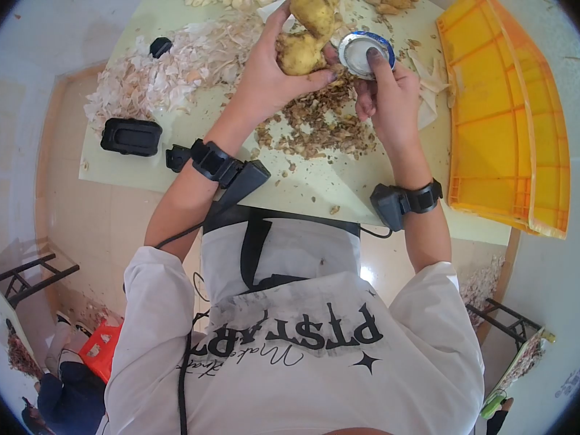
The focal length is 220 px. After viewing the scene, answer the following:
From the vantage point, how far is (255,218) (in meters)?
0.463

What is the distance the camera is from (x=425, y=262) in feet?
0.983

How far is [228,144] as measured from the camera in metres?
0.234

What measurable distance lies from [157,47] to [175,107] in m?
0.128

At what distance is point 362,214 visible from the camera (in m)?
0.321

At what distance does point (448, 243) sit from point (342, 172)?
7.99 inches

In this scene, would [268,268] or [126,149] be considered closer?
[126,149]

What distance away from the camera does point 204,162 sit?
0.739ft

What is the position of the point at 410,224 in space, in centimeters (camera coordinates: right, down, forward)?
(18.0, 1.1, 29.8)

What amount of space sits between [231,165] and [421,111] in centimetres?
31.0

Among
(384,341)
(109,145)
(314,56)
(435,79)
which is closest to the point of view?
(314,56)

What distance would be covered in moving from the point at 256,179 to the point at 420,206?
212mm

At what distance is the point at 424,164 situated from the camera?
227 millimetres

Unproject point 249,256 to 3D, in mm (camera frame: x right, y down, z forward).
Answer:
(-78, 74, 417)

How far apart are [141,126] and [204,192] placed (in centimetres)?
15.1

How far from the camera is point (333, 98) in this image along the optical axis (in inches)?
11.39

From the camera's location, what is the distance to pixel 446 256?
0.287m

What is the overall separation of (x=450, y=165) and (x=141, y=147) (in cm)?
50.6

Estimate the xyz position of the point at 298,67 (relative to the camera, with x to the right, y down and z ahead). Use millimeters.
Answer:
(9, -147, 183)

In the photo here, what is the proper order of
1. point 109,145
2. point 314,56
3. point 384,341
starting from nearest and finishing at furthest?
point 314,56 → point 384,341 → point 109,145

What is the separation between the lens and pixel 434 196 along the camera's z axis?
24.4cm

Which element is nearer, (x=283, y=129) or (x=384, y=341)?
(x=384, y=341)

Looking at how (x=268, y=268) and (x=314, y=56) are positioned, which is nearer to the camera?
(x=314, y=56)
